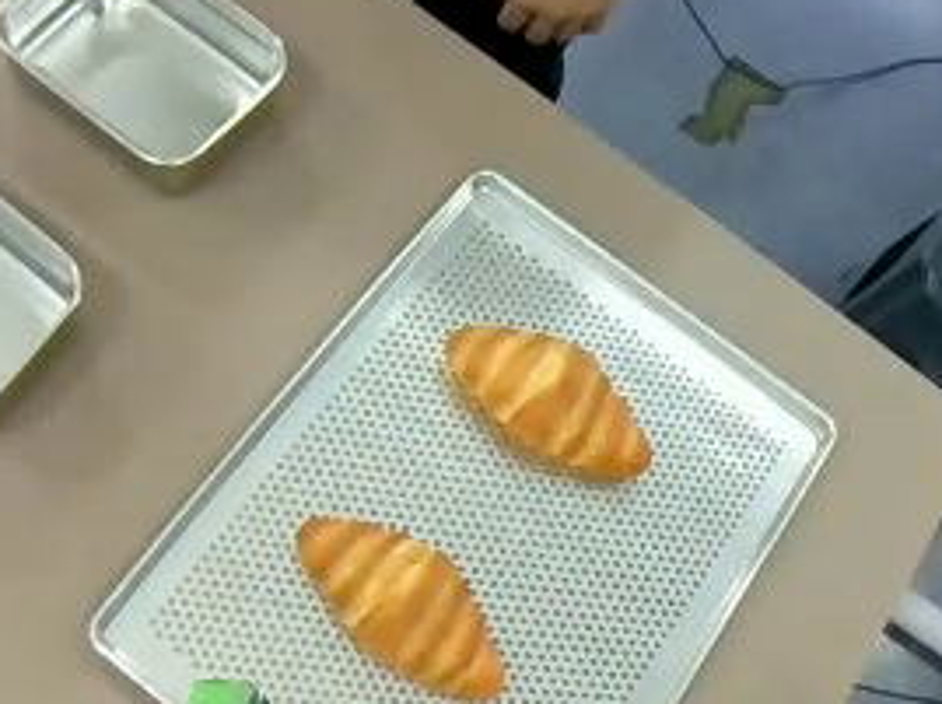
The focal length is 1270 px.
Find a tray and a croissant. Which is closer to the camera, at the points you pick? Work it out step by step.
Tray: pixel (611, 586), depth: about 77.9 cm
Croissant: pixel (400, 597), depth: about 69.2 cm
Depths: 69.2 < 77.9
Closer to the camera: croissant
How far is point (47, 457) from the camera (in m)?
0.707
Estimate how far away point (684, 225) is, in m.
0.898
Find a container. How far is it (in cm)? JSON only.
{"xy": [113, 26], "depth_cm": 82.8}
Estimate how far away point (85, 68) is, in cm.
81.1
